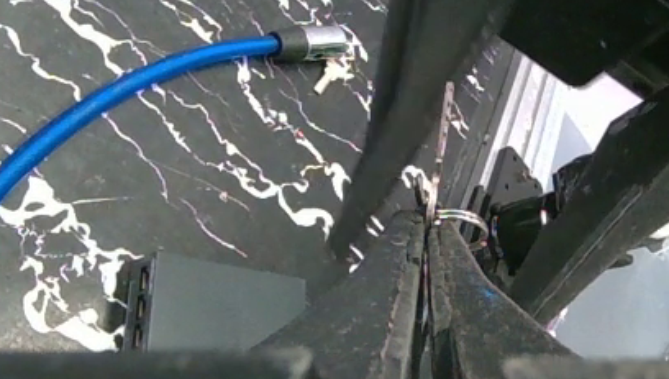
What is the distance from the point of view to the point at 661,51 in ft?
0.525

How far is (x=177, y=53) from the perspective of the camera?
0.442 m

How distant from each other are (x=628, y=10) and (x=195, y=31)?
0.352 metres

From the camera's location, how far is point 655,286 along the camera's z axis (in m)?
0.872

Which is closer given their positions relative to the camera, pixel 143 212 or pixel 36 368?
pixel 36 368

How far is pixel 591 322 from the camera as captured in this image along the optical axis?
73.0 centimetres

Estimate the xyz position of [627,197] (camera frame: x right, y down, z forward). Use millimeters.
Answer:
(64, 2, 149)

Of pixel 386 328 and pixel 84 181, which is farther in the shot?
pixel 84 181

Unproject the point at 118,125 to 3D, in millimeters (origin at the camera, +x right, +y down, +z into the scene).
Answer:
(-117, -36, 410)

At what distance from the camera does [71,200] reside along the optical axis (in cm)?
38.1

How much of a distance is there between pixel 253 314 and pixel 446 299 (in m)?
0.322

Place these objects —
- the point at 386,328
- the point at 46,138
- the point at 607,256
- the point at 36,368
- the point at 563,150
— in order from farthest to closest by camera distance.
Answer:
1. the point at 563,150
2. the point at 46,138
3. the point at 607,256
4. the point at 386,328
5. the point at 36,368

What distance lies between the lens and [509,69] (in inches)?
29.79

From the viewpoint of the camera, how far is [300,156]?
19.67 inches

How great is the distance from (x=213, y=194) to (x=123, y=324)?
9.4 cm

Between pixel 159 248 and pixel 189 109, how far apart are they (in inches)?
3.53

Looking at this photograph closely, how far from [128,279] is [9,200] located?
0.070m

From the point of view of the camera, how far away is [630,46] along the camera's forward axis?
0.537 ft

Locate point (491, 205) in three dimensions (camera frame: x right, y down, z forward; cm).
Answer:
(14.6, 1.5, 64.8)

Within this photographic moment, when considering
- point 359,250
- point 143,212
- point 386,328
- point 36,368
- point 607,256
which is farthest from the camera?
point 359,250

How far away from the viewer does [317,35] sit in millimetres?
509

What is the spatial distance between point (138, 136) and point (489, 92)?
404 mm

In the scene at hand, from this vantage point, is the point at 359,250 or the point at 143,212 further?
the point at 359,250
